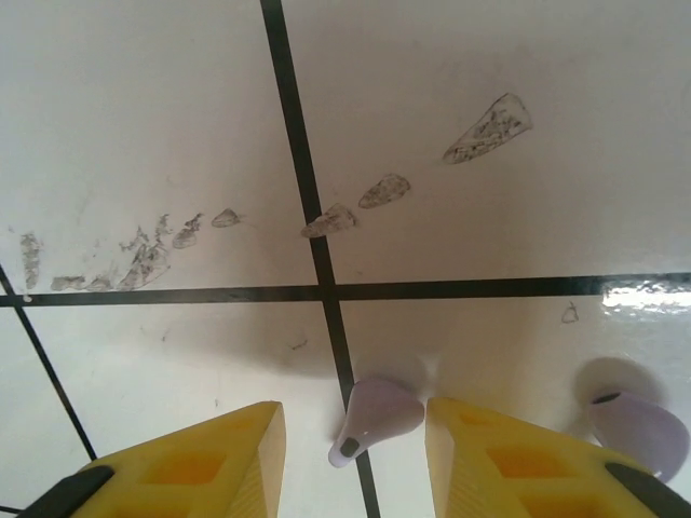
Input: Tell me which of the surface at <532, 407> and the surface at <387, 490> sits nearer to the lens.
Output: The surface at <532, 407>.
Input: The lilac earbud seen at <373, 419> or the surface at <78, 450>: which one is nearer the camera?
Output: The lilac earbud seen at <373, 419>.
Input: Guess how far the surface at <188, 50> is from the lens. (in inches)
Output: 3.2 inches.
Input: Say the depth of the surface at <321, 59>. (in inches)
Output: 3.0 inches.
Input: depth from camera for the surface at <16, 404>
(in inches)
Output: 5.8 inches.
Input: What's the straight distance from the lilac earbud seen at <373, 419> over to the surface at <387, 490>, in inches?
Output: 1.4 inches.
